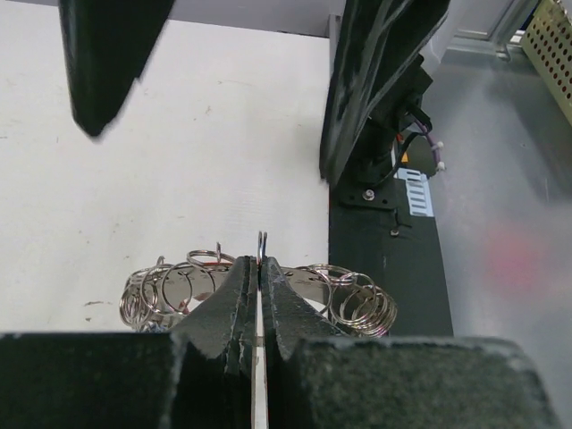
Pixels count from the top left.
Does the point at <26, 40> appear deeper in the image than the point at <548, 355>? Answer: yep
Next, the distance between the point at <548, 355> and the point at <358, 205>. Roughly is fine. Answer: 0.25 m
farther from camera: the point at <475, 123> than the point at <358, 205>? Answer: yep
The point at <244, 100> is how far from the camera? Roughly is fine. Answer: 0.55 m
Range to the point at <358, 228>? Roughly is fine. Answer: 0.46 m
